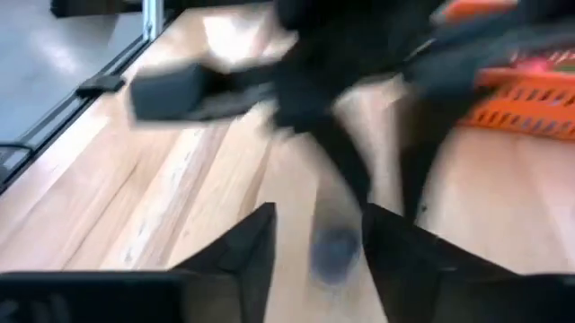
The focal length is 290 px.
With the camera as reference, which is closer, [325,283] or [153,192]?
[325,283]

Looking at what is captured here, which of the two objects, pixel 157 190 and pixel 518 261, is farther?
pixel 157 190

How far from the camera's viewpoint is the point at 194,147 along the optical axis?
0.864ft

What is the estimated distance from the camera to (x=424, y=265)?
65mm

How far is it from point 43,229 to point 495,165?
339 mm

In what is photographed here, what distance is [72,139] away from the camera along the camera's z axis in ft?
0.976

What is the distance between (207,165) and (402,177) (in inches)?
6.85

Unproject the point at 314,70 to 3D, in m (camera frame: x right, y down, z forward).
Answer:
(0.008, -0.032, 0.101)

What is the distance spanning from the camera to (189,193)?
0.227m

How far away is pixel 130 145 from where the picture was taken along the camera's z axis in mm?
278

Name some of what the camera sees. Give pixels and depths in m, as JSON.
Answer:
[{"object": "small nail polish bottle", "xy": [335, 254], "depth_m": 0.177}]

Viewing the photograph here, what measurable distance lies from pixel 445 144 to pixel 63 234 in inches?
10.15

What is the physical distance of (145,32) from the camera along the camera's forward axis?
43.3 centimetres

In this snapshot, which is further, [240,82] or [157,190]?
[157,190]

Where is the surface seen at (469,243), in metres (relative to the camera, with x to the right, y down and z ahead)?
(0.106, 0.047, 0.170)

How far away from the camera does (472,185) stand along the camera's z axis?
0.196m

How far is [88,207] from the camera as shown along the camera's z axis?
23.1 centimetres

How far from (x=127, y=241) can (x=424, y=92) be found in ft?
0.681
